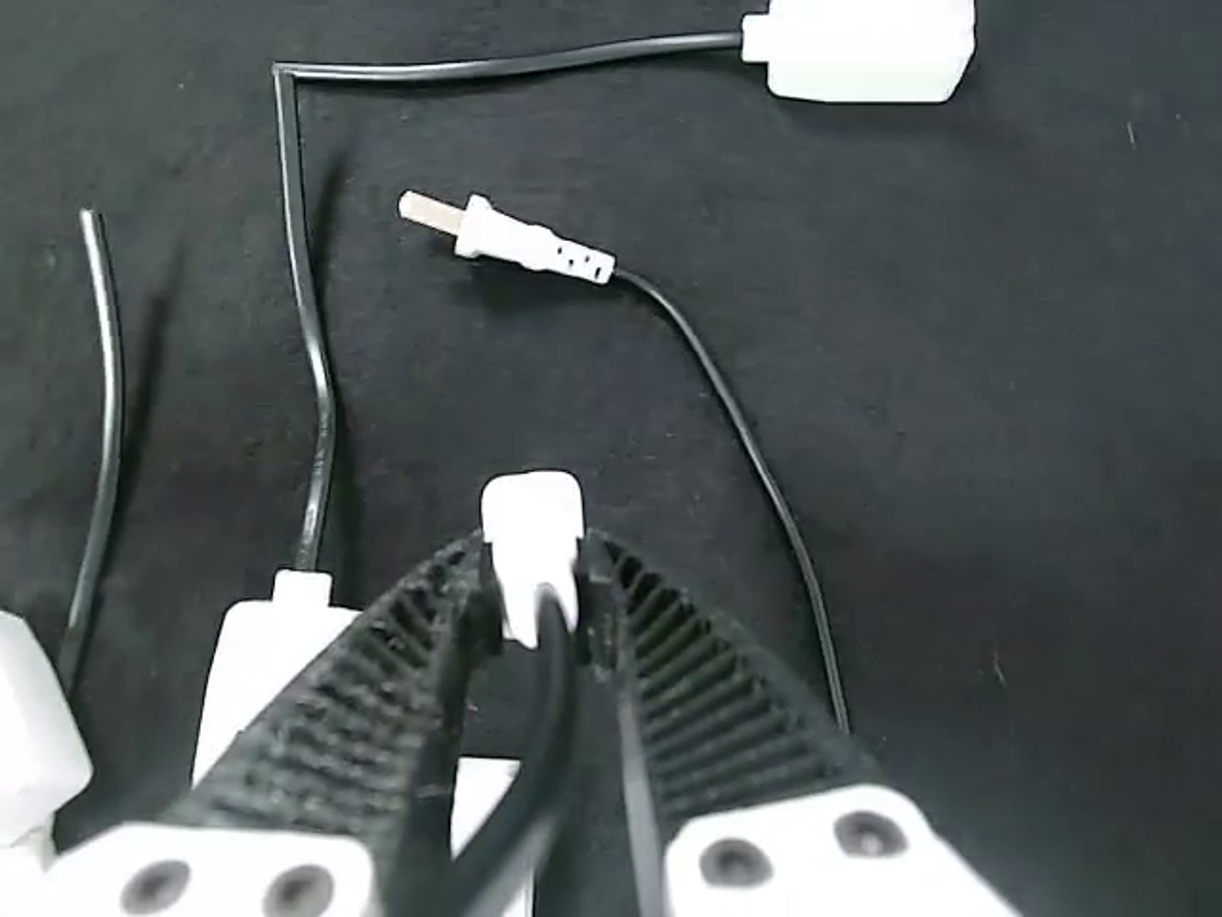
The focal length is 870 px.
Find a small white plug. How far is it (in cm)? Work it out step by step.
Position in the image: (529, 535)
Edge pixels: (494, 562), (577, 555)
Apparent span = sqrt((577 - 494)^2 + (562 - 555)^2) = 83 px
Actual span: about 1.3 cm
Distance from the camera = focal length * actual span / apparent span = 870 * 1.3 / 83 = 13.6 cm
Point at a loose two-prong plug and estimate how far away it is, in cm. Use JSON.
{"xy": [506, 232], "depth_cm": 20.7}
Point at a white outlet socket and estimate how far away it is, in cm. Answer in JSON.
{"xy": [860, 48], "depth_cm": 21.9}
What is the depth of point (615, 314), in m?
0.219
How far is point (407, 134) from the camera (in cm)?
23.5
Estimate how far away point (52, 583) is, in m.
0.208
